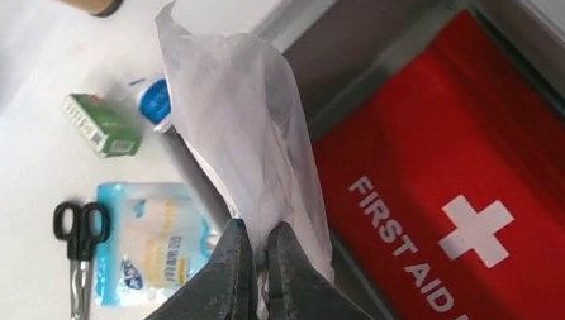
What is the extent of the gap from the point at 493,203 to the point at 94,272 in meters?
0.309

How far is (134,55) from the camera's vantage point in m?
0.428

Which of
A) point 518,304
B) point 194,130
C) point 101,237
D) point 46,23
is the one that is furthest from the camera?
point 46,23

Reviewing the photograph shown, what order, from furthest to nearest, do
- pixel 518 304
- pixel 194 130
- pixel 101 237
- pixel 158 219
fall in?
pixel 101 237
pixel 158 219
pixel 518 304
pixel 194 130

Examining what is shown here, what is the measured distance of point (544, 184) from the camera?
25.4 centimetres

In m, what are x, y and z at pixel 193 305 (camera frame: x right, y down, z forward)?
(-0.014, 0.023, 0.087)

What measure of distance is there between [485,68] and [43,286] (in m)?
0.385

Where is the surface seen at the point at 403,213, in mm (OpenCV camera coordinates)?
(63, 28, 286)

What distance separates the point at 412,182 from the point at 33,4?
389 millimetres

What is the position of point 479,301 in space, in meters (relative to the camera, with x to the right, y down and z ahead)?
(0.096, 0.069, 0.267)

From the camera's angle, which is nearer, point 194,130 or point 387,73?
point 194,130

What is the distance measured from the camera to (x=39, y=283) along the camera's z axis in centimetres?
45.5

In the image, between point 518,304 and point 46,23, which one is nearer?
point 518,304

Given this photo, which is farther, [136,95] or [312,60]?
[136,95]

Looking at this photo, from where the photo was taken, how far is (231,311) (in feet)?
0.276

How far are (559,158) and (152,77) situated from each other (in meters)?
0.276

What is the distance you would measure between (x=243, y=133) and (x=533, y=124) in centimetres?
18.0

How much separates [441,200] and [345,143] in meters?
0.065

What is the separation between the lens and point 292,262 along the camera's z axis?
4.22 inches

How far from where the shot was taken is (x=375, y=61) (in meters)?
0.336

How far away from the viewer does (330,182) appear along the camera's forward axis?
0.314 metres

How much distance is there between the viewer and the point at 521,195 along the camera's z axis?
256 mm

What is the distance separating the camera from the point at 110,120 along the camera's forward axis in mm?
405
